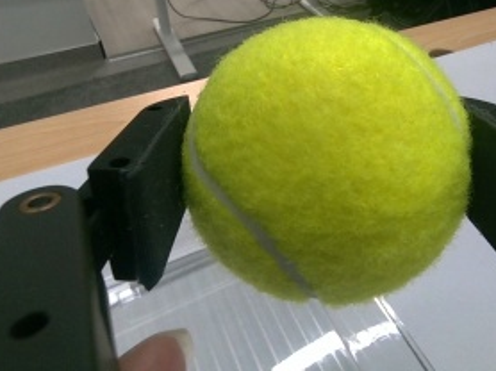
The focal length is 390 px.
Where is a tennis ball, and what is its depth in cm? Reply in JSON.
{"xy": [325, 143], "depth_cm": 8.0}
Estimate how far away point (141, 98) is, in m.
0.424
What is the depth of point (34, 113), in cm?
139.8
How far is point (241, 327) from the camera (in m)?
0.228
